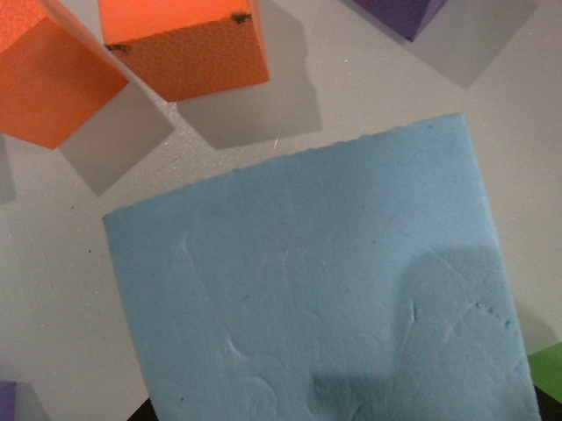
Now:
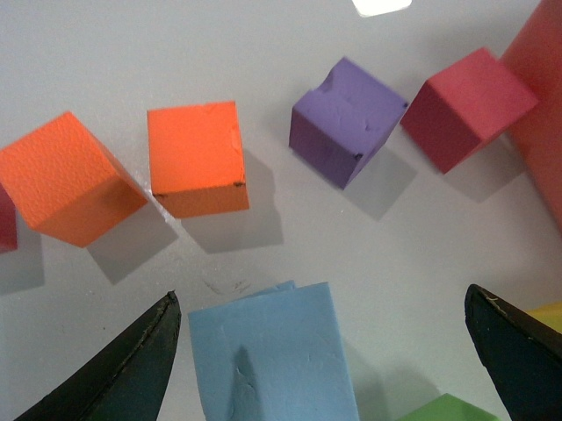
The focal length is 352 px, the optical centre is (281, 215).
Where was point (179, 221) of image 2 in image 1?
[174, 106]
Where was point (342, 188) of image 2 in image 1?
[411, 40]
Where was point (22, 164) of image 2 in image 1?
out of view
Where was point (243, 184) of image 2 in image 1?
[248, 17]
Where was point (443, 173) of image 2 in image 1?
out of view
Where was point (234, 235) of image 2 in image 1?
[251, 121]
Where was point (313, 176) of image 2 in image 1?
[365, 26]
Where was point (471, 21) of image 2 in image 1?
out of view
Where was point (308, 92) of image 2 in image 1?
out of view
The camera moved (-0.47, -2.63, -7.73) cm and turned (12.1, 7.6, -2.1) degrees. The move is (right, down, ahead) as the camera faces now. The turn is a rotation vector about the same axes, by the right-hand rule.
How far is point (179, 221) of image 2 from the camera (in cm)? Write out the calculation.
In image 1: (174, 106)
Lens distortion: small
Without the rotation = (174, 106) rotated by (-12.1, -7.6, 2.1) degrees = (129, 176)
Shift in x = 129 - 179 = -50 px
Pixels from centre = 129 - 281 = -152 px
Depth = (focal length · move right - pixels from centre · move ahead) / shift = (352 · (-0.47) - (-152) · (-7.73)) / (-50) = (-165.44 - 1174.96) / (-50) = -1340.4 / (-50) = 26.8 cm
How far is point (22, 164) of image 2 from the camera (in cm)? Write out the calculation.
In image 1: out of view, so can't triangulate
Depth ≈ 20.8 cm
